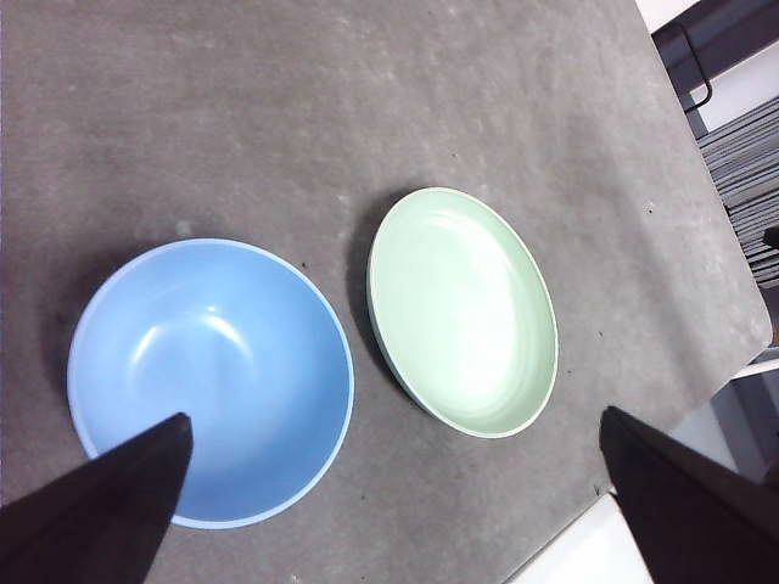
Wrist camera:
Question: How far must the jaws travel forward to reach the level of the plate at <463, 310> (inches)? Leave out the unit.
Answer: 12.3

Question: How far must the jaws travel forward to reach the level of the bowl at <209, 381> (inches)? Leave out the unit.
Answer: 6.4

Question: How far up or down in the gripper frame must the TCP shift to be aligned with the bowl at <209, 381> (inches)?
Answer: 3.2 down

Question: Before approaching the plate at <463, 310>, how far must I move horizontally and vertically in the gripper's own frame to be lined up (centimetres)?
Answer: 5.2 right, 10.1 down

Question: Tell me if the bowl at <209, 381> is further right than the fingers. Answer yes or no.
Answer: no

